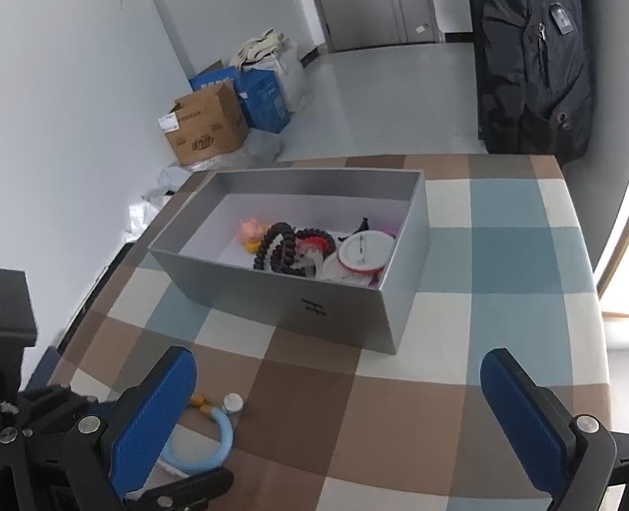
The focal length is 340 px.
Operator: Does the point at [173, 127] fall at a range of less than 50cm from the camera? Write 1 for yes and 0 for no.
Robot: 0
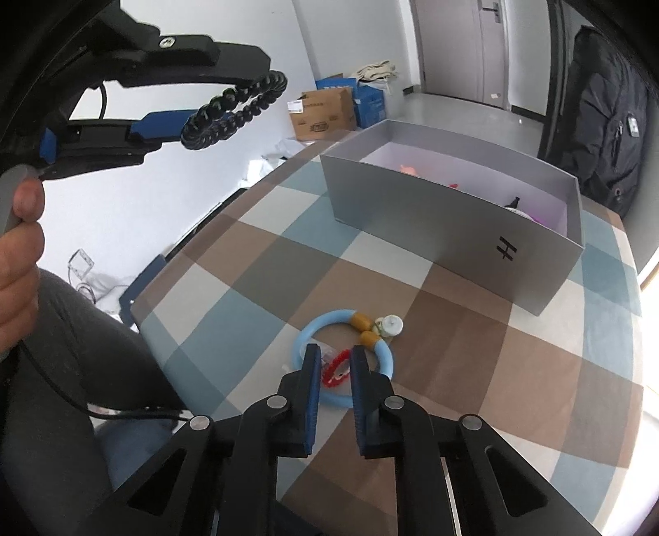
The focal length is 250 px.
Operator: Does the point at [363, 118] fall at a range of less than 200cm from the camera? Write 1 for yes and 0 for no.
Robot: 1
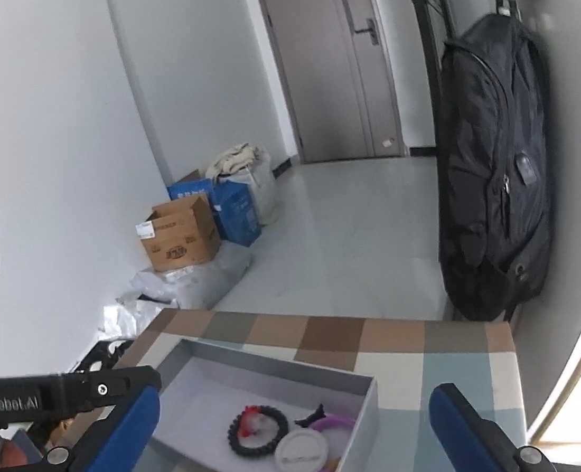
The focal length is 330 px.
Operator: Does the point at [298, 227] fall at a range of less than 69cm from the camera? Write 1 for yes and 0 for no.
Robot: 0
